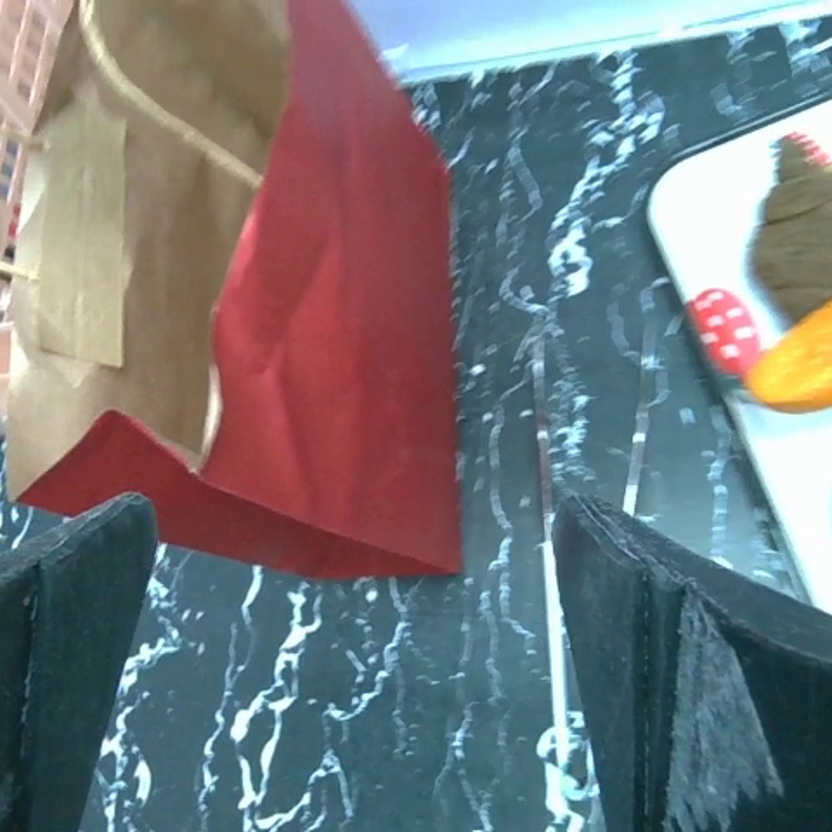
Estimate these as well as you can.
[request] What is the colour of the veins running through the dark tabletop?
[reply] White
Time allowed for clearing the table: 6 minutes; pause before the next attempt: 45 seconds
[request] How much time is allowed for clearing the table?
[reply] The time allowed for clearing the table is 6 minutes.
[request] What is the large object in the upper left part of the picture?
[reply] A paper bag
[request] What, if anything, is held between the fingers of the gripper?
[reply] Nothing
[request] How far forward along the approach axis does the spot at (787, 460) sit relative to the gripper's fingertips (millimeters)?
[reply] 175 millimetres.
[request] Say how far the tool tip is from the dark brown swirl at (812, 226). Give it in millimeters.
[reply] 385 millimetres.
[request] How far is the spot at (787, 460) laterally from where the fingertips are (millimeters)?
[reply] Right: 240 millimetres.
